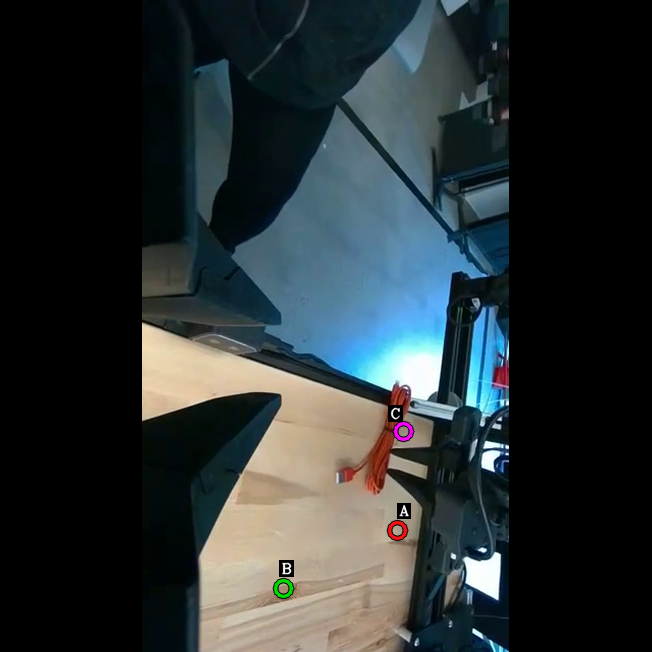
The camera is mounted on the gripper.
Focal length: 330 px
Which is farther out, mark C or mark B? Mark C.
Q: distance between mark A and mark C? 14.1 cm.
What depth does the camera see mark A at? 48.1 cm.
